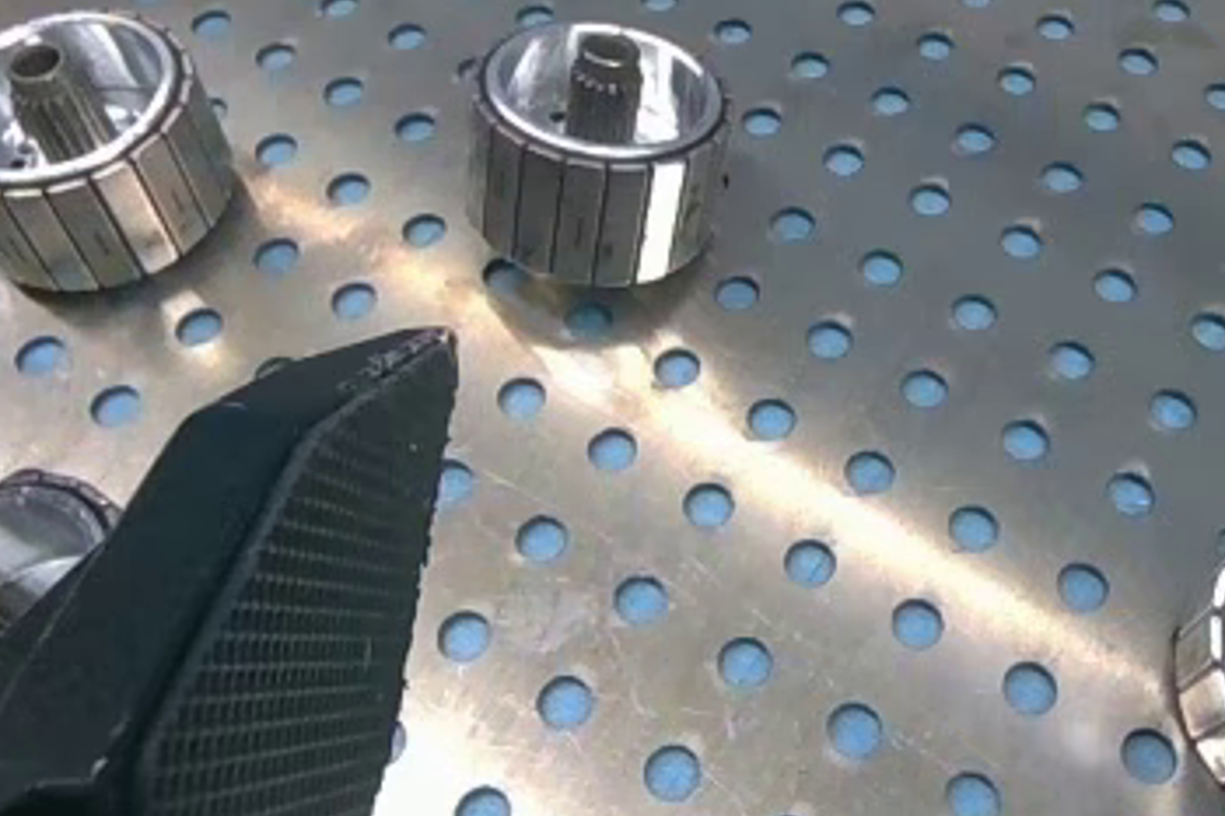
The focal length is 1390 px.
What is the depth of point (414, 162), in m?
0.226
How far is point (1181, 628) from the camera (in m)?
0.176
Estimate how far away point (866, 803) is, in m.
0.165
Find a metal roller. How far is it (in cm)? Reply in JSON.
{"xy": [75, 145], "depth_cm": 19.3}
